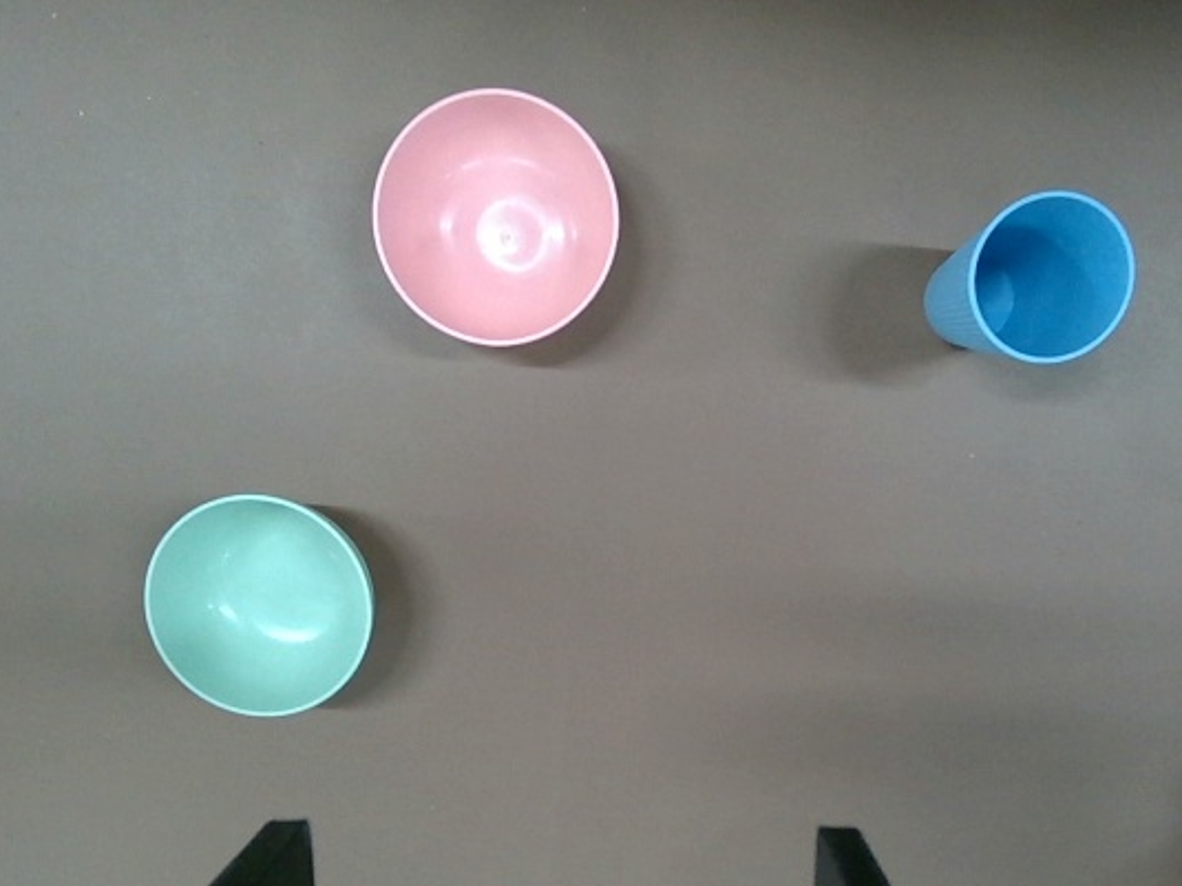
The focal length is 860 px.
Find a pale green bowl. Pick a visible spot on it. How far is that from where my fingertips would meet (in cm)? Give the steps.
Where the fingertips would meet: at (572, 845), depth ~ 16.4 cm
Pale green bowl: at (259, 606), depth ~ 55.3 cm
Forward = object depth - fingertip depth = 55.3 - 16.4 = 38.9 cm
Right of the fingertips ~ -22.9 cm
Down from the fingertips ~ -1.2 cm
Distance = sqrt(forward**2 + right**2 + down**2) = sqrt(38.9**2 + (-22.9)**2 + (-1.2)**2) = 45.2 cm
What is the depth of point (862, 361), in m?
0.531
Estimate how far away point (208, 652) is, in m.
0.530
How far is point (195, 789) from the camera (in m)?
0.578
